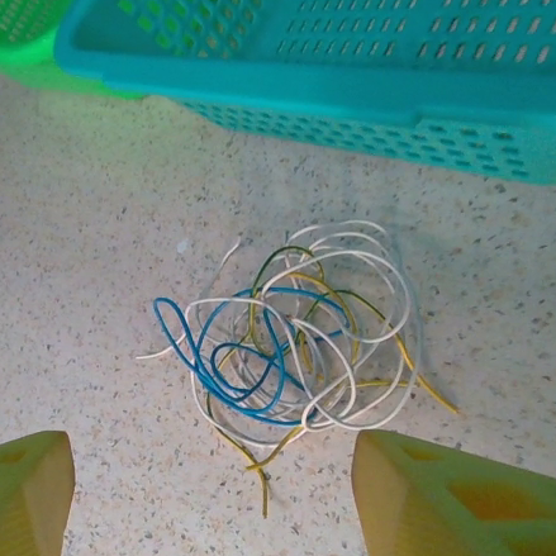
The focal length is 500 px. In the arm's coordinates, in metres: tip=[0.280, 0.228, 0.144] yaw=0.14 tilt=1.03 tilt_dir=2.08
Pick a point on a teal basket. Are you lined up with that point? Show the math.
Teal basket: at (212, 44)
Going straight down, the gripper lands at: (387, 489)
Gap right in the image ≈ -0.052 m
Gap up in the image ≈ 0.248 m
Image right, in the arm's axes = (cos(yaw), sin(yaw)) = (cos(0.14), sin(0.14)) = (0.990, 0.140)
Image up, in the arm's axes = (-sin(yaw), cos(yaw)) = (-0.140, 0.990)
Move = gap right · image right + gap up · image up = -0.052 · (0.990, 0.140) + 0.248 · (-0.140, 0.990) = (-0.086, 0.238) m
New position = tip + move = (0.280, 0.228) + (-0.086, 0.238) = (0.194, 0.466) m
Length of the move = √((-0.086)² + 0.238²) = 0.253 m
Lined up (within 0.02 m)? 0.253 ≥ 0.02, so no
